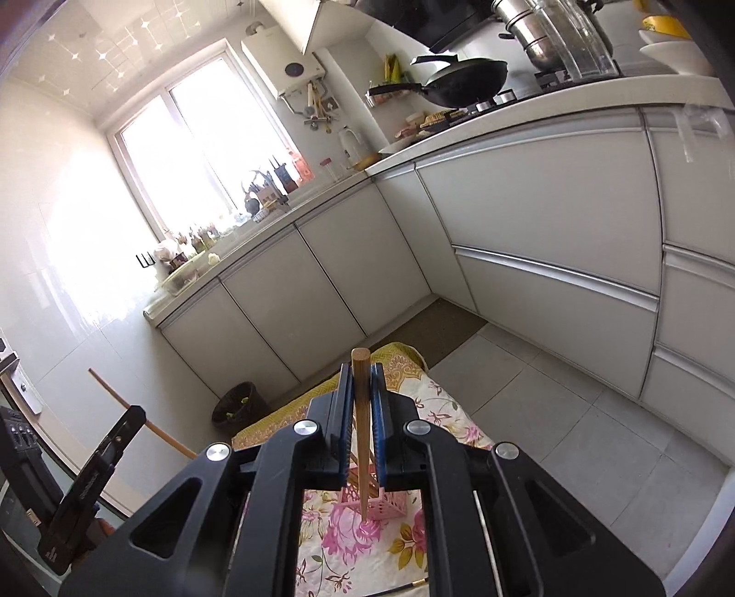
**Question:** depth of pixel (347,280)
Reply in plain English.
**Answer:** Close to 4.2 ft.

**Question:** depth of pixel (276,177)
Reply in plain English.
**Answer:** Close to 5.1 ft.

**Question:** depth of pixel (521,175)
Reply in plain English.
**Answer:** Close to 1.6 ft.

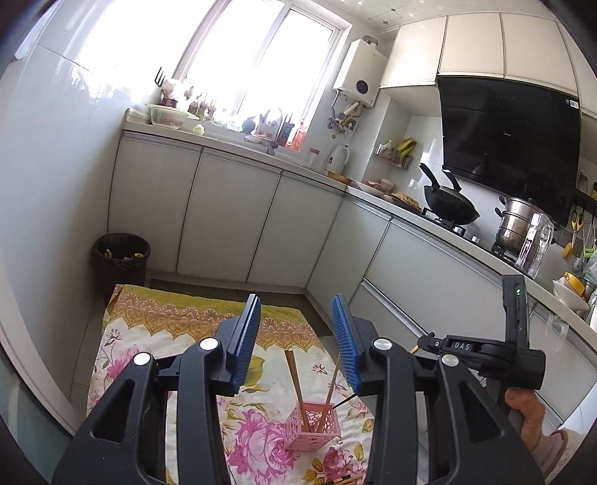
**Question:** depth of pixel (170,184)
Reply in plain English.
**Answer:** Close to 2.9 ft.

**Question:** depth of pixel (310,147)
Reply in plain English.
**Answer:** Close to 5.4 ft.

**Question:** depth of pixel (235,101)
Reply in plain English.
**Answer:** Close to 4.6 ft.

